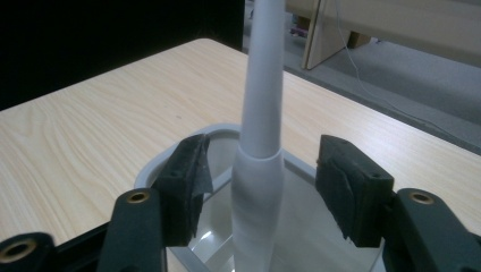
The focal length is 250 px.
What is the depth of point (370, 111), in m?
0.36
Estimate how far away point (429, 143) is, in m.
0.32
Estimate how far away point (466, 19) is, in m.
1.24
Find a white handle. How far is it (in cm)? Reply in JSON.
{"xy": [263, 85], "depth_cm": 7.3}
